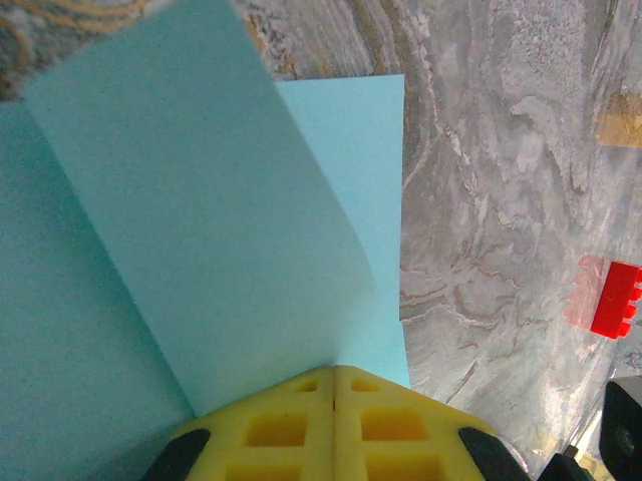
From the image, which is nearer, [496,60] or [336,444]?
[336,444]

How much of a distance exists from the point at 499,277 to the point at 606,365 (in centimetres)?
46.4

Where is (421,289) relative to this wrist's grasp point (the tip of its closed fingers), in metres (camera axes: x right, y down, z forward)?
(0.027, -0.021, 0.022)

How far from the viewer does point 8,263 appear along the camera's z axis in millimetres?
45

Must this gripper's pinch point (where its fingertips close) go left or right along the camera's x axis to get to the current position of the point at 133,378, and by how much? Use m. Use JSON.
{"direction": "left", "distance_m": 0.031}

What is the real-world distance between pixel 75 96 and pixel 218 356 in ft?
0.14

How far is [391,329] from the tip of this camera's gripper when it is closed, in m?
0.03

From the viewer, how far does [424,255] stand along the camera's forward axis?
0.11 m

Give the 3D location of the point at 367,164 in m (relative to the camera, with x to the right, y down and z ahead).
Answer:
(0.009, -0.016, 0.084)

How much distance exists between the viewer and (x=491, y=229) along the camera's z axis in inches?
5.45

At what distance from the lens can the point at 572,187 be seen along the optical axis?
19.6 cm

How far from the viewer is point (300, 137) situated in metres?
0.07

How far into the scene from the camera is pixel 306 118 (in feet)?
0.23

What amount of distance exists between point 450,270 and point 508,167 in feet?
0.14

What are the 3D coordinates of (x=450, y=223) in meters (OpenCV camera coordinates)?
(0.037, -0.005, 0.117)

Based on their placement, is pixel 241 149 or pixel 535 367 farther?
pixel 535 367

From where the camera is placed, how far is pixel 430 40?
0.09 metres

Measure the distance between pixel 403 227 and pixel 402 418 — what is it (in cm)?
4.6

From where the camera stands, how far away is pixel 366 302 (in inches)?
3.62

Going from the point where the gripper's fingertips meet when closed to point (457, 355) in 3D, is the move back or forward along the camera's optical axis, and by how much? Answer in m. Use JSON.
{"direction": "forward", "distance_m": 0.053}

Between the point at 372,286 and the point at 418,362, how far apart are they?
0.154ft

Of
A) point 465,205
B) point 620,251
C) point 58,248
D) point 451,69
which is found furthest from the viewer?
point 620,251

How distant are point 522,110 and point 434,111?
0.06 meters

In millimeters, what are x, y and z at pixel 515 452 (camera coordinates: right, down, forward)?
(124, 139, 255)

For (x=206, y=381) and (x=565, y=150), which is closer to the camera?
(x=206, y=381)

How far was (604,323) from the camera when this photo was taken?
33.2cm

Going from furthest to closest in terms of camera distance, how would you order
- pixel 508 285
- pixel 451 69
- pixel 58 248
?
pixel 508 285 > pixel 451 69 > pixel 58 248
